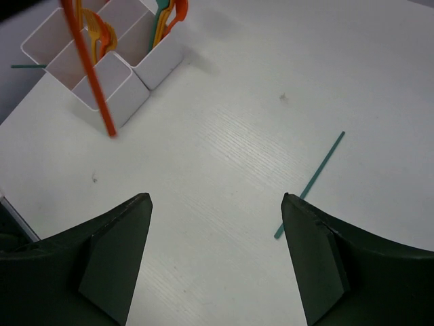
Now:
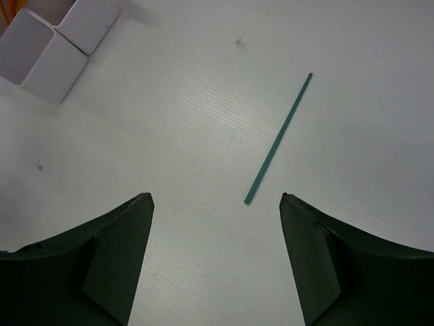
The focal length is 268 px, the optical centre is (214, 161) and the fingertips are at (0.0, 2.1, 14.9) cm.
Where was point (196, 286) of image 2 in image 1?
[221, 307]
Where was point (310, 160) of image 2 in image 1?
[337, 207]
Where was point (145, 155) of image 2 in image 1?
[189, 183]
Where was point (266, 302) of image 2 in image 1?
out of view
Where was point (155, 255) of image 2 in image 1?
[187, 273]
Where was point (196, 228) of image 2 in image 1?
[227, 254]
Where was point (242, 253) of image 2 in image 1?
[267, 283]
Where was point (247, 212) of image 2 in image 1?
[275, 245]
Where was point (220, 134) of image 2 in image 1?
[259, 174]
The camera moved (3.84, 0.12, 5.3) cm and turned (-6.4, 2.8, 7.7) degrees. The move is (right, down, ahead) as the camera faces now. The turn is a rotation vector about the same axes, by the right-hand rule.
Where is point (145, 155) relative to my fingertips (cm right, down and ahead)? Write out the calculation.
In image 1: (189, 183)
Lens distortion: small
With the camera's turn undone = (189, 183) rotated by (6.4, -2.8, -7.7) degrees = (177, 157)
Disparity in x = 177 - 145 = 32 px
Pixels from centre = 177 - 214 = -37 px
Depth = (focal length × move right - pixels from centre × move ahead) / disparity = (268 × 3.84 - (-37) × 5.3) / 32 = (1029.12 - (-196.1)) / 32 = 1225.22 / 32 = 38.3 cm
Right of the camera = (x - centre x) × depth / focal length = (145 - 214) × 38.3 / 268 = -9.9 cm
Down from the camera = (y - centre y) × depth / focal length = (155 - 161) × 38.3 / 268 = -0.9 cm
From the fingertips = (right, down, depth) - fingertips = (-9.9, -0.9, 38.3) - (0.0, 2.1, 14.9) = (-9.9, -3.0, 23.4) cm
Would closing now pinch that exact spot? no
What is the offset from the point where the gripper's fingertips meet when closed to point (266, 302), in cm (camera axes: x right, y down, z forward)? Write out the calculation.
In image 1: out of view, so can't triangulate
Depth by eye ≈ 31.1 cm
Right of the camera ≈ 6.1 cm
Down from the camera ≈ 16.5 cm
From the fingertips = (right, down, depth) - fingertips = (6.1, 16.5, 31.1) - (0.0, 2.1, 14.9) = (6.1, 14.4, 16.2) cm
Would closing now pinch that exact spot? no
